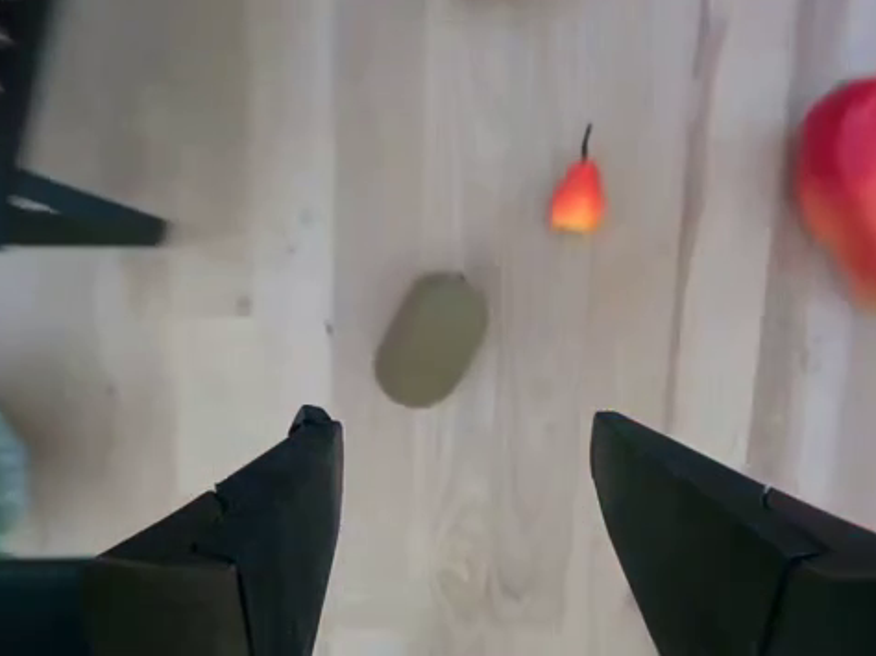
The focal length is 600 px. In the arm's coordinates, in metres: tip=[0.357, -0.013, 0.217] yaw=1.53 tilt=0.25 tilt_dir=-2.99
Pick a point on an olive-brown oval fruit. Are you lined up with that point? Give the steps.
Olive-brown oval fruit: at (433, 339)
Going straight down, the gripper lands at: (450, 331)
Gap right in the picture ≈ -0.008 m
Gap up in the picture ≈ -0.004 m
Picture right, in the arm's axes = (cos(yaw), sin(yaw)) = (cos(1.53), sin(1.53)) = (0.041, 0.999)
Picture up, in the arm's axes = (-sin(yaw), cos(yaw)) = (-0.999, 0.041)
Move = gap right × picture right + gap up × picture up = -0.008 × (0.041, 0.999) + (-0.004) × (-0.999, 0.041) = (0.004, -0.008) m
Goal = tip + move = (0.357, -0.013) + (0.004, -0.008) = (0.361, -0.021) m
Distance to move = √(0.004² + (-0.008)²) = 0.009 m
Lined up (within 0.02 m)? 0.009 < 0.02, so yes
